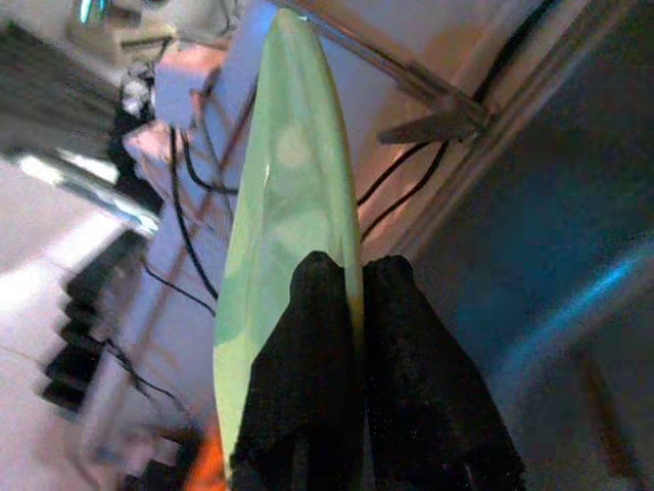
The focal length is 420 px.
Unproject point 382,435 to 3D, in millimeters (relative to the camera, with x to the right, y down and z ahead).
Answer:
(9, 31, 65)

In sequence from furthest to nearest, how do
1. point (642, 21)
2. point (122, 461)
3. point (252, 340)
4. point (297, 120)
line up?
1. point (122, 461)
2. point (642, 21)
3. point (252, 340)
4. point (297, 120)

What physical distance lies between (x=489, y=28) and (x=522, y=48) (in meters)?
0.038

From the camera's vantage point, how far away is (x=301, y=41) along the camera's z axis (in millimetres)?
114

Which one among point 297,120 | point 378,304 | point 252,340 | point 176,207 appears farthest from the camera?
point 176,207

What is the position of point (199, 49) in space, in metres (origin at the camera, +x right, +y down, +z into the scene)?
(-0.121, -0.185, 0.390)

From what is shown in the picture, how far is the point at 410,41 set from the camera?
1.231 ft

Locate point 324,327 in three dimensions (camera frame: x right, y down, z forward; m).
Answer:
(0.000, 0.015, 0.068)

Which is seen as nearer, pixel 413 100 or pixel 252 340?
pixel 252 340

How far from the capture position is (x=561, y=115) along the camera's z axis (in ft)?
0.981

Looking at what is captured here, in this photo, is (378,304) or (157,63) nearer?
(378,304)

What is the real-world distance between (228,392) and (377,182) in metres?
0.266

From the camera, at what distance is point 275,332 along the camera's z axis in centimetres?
7.2

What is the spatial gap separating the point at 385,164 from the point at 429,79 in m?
0.097

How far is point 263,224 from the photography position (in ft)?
0.649

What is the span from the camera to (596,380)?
0.336m

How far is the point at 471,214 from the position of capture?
0.350 m

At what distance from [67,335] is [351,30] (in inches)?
26.98

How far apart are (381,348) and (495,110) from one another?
1.118 feet

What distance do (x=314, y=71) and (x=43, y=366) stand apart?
854 millimetres

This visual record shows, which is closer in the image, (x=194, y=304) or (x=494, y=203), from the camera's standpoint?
(x=494, y=203)

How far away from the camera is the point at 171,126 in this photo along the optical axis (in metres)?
0.398

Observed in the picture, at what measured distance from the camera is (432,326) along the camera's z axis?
0.069m
